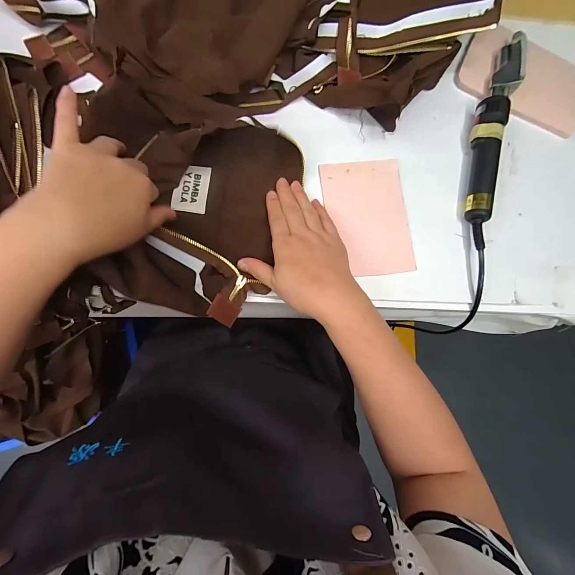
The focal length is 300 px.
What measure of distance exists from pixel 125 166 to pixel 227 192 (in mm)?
127

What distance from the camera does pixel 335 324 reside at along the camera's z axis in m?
0.30

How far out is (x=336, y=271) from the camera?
0.31 meters

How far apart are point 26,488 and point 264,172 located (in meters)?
0.35

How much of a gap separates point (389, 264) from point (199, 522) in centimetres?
31.7

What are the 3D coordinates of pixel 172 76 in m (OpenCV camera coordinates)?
(-0.144, -0.263, 0.378)

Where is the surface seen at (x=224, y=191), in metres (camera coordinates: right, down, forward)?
(-0.078, -0.118, 0.375)

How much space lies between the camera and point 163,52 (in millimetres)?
362

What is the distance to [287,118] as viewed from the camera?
1.300 ft

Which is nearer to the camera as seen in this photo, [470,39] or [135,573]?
[135,573]

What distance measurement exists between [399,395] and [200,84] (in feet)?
1.36

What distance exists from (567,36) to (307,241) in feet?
1.68

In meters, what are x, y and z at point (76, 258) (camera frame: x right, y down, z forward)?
(-0.162, -0.022, 0.233)

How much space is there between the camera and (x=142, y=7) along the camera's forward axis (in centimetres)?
34.1

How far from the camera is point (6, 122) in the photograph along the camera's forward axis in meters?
0.31

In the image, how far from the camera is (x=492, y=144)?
381mm

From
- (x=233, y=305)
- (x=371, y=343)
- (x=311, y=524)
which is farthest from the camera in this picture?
(x=233, y=305)

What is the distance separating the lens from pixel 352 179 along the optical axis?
38.7 centimetres

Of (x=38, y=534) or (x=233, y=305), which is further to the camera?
(x=233, y=305)

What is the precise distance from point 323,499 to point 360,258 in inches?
10.12

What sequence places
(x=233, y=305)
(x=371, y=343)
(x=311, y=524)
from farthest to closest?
(x=233, y=305)
(x=371, y=343)
(x=311, y=524)

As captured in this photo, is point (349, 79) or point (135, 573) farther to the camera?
point (349, 79)

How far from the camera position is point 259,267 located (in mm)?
349
